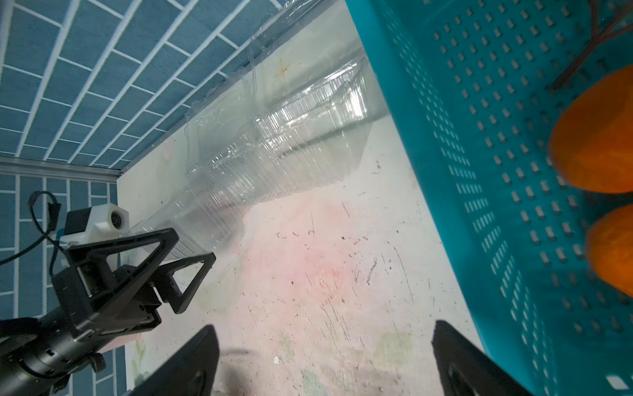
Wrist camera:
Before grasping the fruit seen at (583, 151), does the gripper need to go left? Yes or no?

no

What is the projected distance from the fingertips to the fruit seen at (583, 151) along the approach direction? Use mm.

61 mm

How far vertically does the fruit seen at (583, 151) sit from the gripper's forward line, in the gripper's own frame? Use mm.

57 mm up

